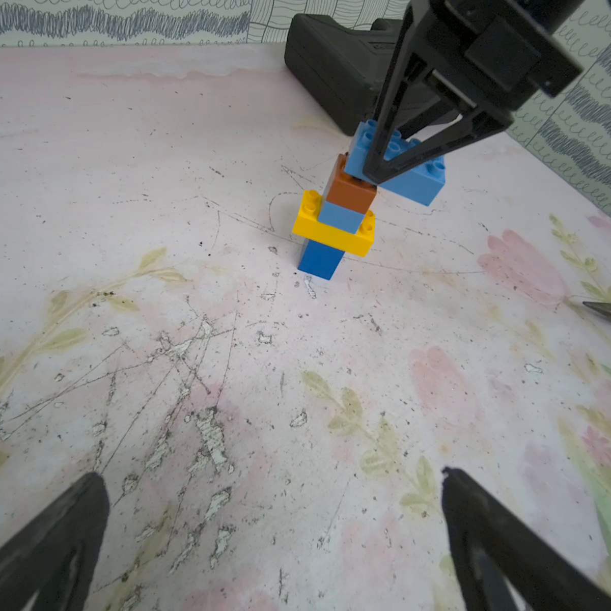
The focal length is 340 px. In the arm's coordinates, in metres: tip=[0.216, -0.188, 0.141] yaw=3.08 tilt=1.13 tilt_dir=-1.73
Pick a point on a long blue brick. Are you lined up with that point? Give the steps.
Long blue brick: at (319, 257)
Where the gripper would land if lowered straight down: (227, 535)
Offset right in the picture ≈ 0.062 m
Offset up in the picture ≈ 0.188 m
Picture right, in the arm's axes = (cos(yaw), sin(yaw)) = (cos(3.08), sin(3.08)) = (-0.998, 0.062)
Picture up, in the arm's axes = (-sin(yaw), cos(yaw)) = (-0.062, -0.998)
Move = offset right × picture right + offset up × picture up = 0.062 × (-0.998, 0.062) + 0.188 × (-0.062, -0.998) = (-0.074, -0.184) m
Target = tip + move = (0.216, -0.188) + (-0.074, -0.184) = (0.142, -0.372) m
Distance to move = √((-0.074)² + (-0.184)²) = 0.198 m
Lined up (within 0.02 m)? 0.198 ≥ 0.02, so no
